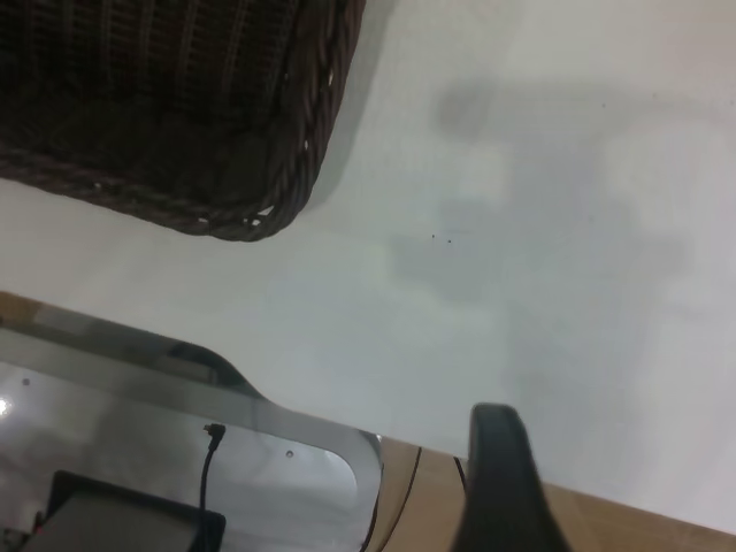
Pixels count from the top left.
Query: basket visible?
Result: yes
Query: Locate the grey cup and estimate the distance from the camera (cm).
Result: This image doesn't seem to have a grey cup in it.
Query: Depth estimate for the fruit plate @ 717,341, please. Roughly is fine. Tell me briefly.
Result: There isn't a fruit plate in this view.
